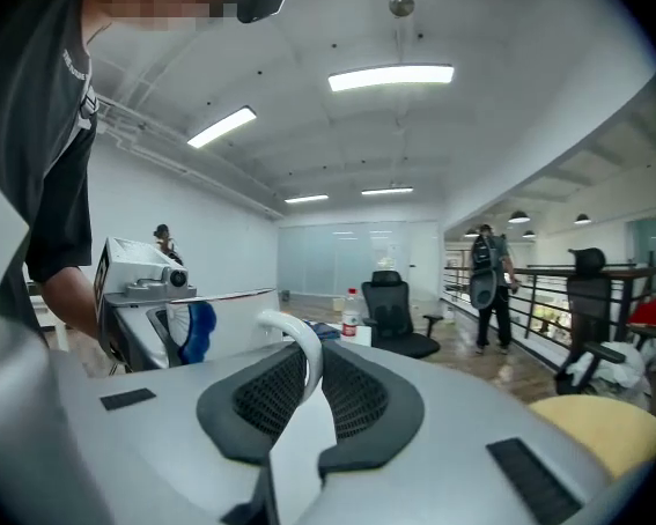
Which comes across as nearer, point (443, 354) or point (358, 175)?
point (443, 354)

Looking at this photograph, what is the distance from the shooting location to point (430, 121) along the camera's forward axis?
2554 millimetres

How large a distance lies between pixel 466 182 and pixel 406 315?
3.526 meters

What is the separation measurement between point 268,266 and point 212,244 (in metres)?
2.335

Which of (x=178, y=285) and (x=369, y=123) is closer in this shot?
(x=178, y=285)

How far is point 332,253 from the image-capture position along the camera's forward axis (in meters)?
5.633

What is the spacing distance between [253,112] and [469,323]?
191.95 inches

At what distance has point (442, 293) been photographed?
4701 millimetres

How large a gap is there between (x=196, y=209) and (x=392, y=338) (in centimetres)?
440.3

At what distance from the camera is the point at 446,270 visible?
4.847 meters

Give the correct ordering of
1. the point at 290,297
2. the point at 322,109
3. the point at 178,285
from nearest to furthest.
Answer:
the point at 178,285
the point at 322,109
the point at 290,297

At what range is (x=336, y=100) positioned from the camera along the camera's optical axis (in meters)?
2.279

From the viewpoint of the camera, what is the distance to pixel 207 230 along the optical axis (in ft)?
11.787

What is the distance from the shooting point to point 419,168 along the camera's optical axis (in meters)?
4.030

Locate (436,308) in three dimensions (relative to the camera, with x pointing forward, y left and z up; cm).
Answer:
(398.9, -272.7, -115.3)

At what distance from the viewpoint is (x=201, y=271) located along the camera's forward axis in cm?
349.5

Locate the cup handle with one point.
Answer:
(315, 354)

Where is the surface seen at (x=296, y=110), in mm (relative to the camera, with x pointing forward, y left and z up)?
(2476, 518, 2725)
